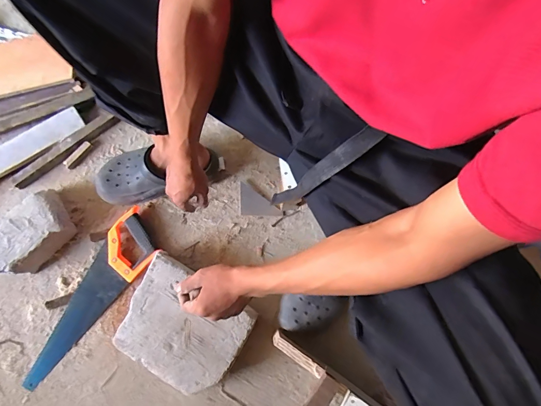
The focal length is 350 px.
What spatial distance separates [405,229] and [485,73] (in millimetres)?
146

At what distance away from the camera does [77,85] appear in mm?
841

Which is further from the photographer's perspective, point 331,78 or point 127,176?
point 127,176

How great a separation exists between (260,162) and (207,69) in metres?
0.406

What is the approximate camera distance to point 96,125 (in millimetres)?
825

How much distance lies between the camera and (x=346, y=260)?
1.187ft

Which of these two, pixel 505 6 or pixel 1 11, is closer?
pixel 505 6

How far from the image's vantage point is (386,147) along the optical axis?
1.403 feet

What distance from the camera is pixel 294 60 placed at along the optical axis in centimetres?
41.2

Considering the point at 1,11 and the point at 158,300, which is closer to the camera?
the point at 158,300

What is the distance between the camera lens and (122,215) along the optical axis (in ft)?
2.551

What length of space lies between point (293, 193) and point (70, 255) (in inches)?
22.53

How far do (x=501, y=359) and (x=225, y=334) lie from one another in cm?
50.7

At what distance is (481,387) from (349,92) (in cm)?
28.1

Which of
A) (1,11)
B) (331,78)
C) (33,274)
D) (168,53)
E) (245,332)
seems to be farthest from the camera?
(1,11)

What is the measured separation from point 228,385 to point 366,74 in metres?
0.669

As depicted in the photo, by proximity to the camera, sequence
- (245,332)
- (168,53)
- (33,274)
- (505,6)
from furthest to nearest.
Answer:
(33,274) > (245,332) > (168,53) > (505,6)

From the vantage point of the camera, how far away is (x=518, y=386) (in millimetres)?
276

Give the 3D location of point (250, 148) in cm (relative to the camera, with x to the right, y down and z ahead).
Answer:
(-4.8, -13.0, 83.6)

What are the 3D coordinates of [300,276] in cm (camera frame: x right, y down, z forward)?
(3.4, 8.5, 40.8)

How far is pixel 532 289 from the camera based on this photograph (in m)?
0.319

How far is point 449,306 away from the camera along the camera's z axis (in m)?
0.323

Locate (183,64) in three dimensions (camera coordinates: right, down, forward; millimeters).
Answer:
(-104, -165, 413)
